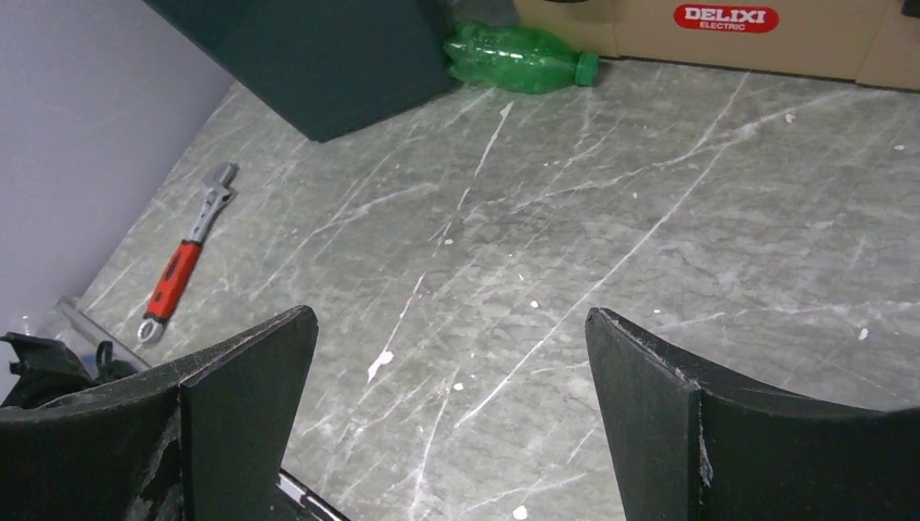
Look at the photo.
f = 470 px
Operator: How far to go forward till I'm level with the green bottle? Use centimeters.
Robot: About 38.5 cm along the axis.
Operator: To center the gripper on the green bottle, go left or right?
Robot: Easy: right.
